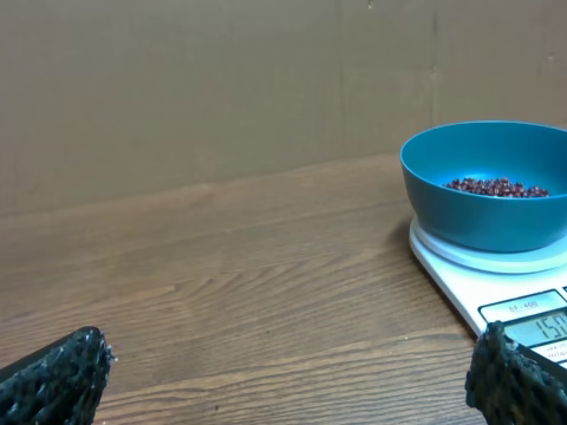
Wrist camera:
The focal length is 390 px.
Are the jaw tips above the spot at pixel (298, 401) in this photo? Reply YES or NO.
YES
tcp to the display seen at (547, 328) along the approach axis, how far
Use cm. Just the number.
13.8
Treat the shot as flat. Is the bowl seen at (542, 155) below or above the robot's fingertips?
above
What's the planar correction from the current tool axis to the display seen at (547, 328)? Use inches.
right 7.1; down 4.8
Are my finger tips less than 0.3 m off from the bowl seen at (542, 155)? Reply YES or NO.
NO
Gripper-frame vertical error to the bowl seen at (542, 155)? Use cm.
down 4.1
